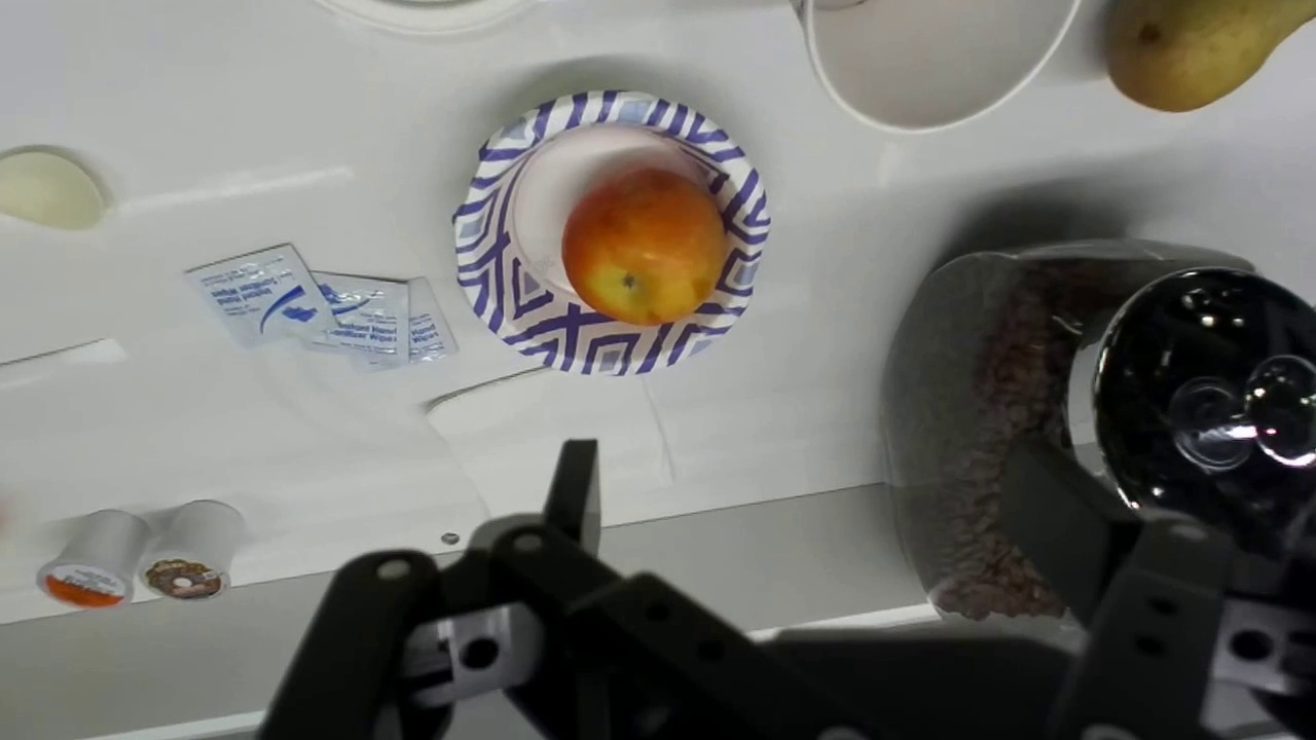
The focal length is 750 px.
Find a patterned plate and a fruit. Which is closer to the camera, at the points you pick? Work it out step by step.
Patterned plate: pixel (532, 309), depth ≈ 38.2 cm
Fruit: pixel (642, 234), depth ≈ 32.8 cm
Depths: 32.8 < 38.2
Answer: fruit
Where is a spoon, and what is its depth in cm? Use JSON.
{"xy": [47, 186], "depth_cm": 33.9}
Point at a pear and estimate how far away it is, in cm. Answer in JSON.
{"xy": [1190, 47], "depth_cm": 30.3}
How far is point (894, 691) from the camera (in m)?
0.086
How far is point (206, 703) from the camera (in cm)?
49.4
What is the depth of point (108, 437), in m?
0.437
